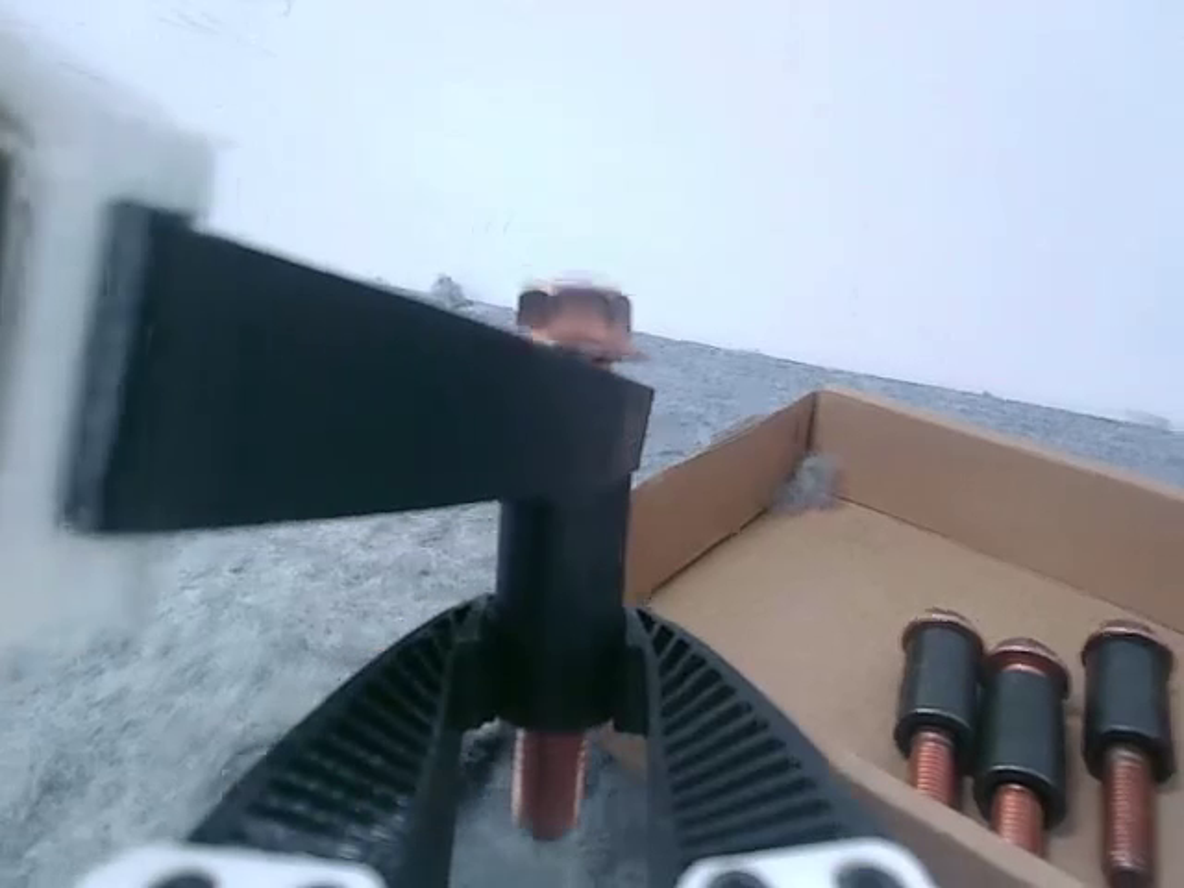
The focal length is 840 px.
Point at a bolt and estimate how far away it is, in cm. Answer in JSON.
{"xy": [1025, 679], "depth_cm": 21.2}
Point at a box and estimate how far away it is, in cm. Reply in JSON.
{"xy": [985, 526], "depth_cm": 28.7}
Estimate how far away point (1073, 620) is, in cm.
25.8
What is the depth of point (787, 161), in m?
0.437
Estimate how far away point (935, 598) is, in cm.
27.1
